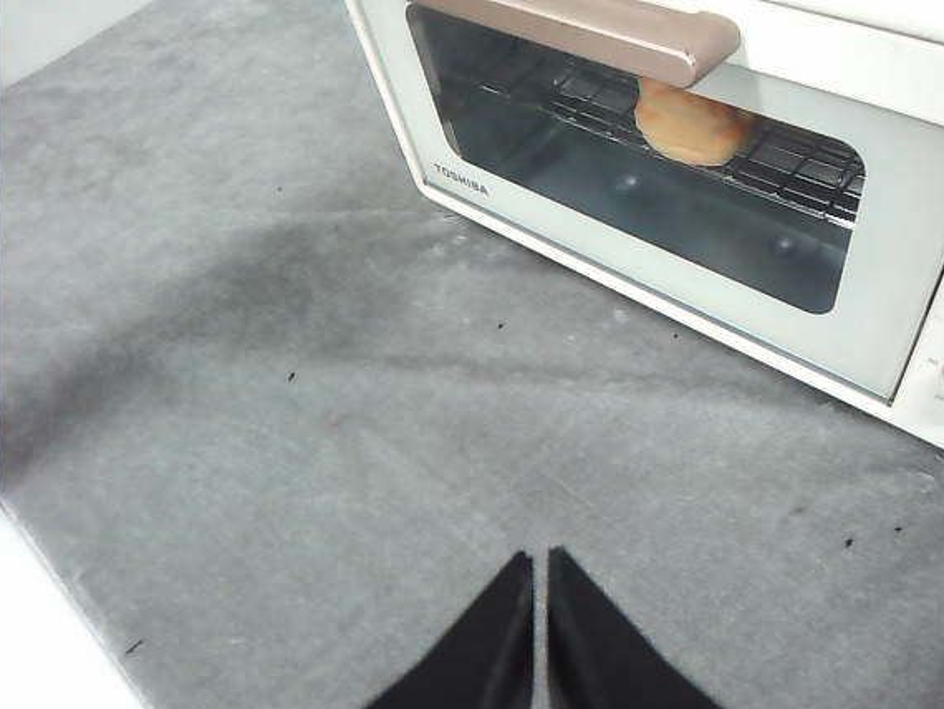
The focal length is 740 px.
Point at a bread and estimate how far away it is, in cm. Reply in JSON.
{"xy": [698, 131], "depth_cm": 31.7}
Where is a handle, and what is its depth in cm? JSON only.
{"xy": [646, 40], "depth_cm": 22.9}
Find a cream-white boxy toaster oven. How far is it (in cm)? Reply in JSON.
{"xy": [664, 136], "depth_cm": 32.6}
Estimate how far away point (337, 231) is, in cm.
50.2
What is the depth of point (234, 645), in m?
0.350
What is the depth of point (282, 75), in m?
0.622
